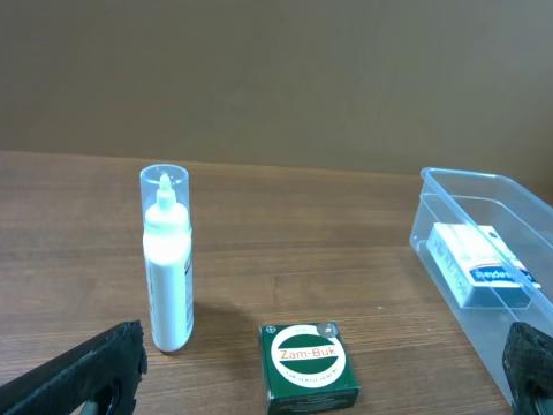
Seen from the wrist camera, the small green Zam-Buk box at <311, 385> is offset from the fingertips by 0.010 metres to the left.
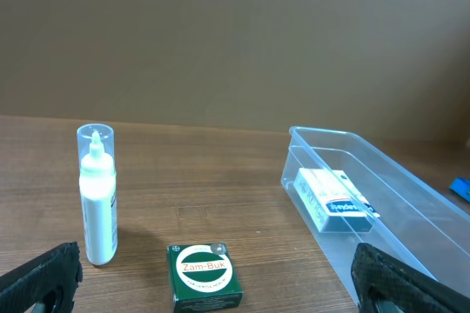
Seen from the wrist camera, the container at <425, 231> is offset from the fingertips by 0.259 metres to the right.
